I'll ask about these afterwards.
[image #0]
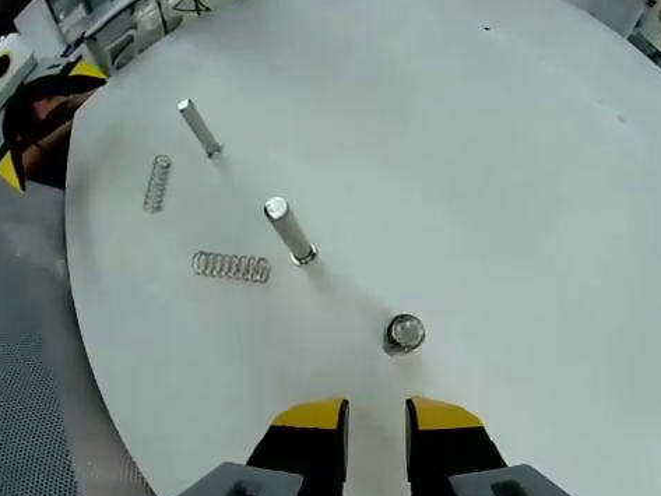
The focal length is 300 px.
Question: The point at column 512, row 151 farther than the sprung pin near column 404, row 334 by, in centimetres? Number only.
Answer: 9.4

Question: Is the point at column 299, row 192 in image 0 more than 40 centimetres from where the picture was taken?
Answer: Nope

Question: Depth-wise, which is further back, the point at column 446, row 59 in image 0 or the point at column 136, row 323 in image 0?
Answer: point at column 446, row 59 in image 0

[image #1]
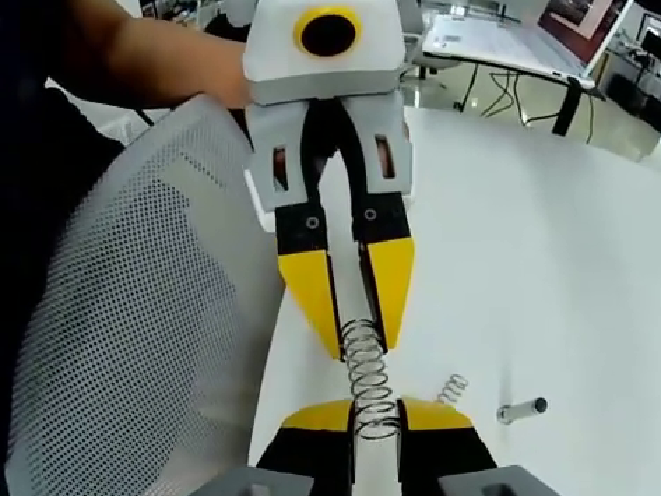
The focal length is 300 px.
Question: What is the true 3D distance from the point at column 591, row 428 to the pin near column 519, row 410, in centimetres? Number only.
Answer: 10.9

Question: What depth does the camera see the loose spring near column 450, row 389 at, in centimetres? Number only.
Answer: 20.2

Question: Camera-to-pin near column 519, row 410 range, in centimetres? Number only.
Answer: 15.4

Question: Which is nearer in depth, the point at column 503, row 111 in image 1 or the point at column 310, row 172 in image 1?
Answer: point at column 310, row 172 in image 1

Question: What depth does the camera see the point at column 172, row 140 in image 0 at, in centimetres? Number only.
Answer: 25.7

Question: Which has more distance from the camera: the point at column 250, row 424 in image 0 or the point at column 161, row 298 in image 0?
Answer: point at column 161, row 298 in image 0

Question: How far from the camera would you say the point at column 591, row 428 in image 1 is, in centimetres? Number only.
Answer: 14.9

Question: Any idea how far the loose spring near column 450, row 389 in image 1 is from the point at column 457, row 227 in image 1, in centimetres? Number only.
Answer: 17.5

